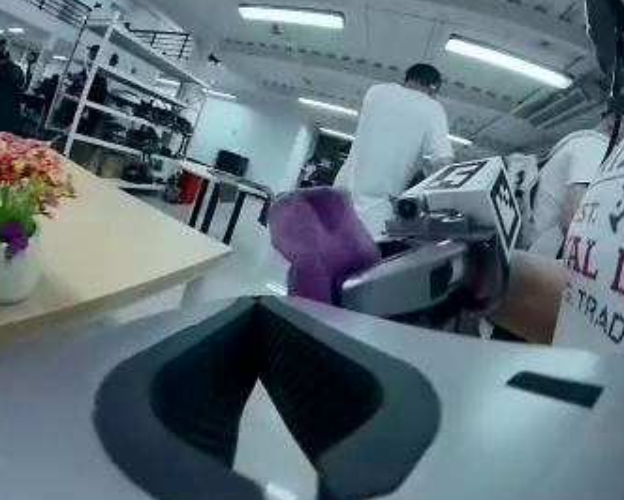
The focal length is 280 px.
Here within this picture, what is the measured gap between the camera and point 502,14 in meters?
1.718

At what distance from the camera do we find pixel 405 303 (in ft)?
0.561

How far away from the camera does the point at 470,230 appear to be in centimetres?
20.3

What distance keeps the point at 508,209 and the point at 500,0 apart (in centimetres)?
291.5

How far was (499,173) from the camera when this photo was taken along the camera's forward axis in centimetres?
20.4

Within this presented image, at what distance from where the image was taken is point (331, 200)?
17.5 cm

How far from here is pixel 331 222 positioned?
174mm

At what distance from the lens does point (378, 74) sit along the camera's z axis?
148.36 inches

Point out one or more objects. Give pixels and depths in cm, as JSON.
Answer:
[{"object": "cloth", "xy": [320, 241], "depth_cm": 17.0}, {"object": "pot", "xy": [0, 267], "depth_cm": 21.9}]

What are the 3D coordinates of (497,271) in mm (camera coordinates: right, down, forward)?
(130, 21, 197)

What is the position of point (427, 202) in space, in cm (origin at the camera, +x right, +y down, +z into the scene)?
(9.7, -3.6, 23.6)

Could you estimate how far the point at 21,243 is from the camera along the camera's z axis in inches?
9.33
